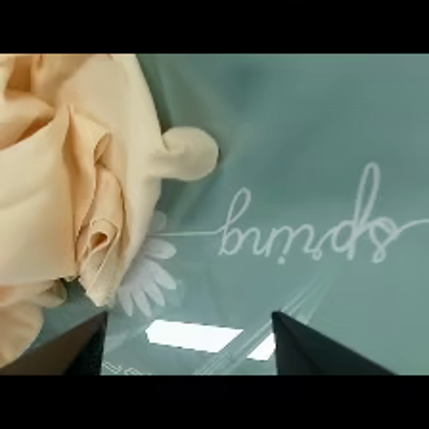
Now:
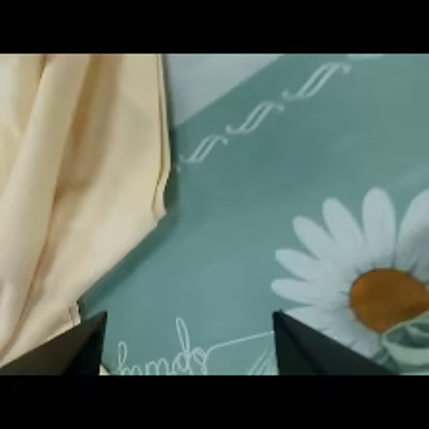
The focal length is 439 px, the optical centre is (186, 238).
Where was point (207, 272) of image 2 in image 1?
out of view
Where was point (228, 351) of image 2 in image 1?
out of view
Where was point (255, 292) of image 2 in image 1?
out of view
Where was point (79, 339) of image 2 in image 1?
on the gripper
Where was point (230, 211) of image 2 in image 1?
out of view
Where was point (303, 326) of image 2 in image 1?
on the gripper
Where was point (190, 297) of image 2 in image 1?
out of view
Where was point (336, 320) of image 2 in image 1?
out of view
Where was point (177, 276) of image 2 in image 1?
out of view
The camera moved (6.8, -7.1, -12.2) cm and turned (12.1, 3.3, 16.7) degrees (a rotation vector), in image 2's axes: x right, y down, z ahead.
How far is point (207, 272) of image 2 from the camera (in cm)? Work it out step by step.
Same point in image 1: out of view, so can't triangulate
Estimated depth ~ 28.5 cm
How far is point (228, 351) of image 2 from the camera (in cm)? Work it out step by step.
Same point in image 1: out of view, so can't triangulate
Estimated depth ~ 29.7 cm
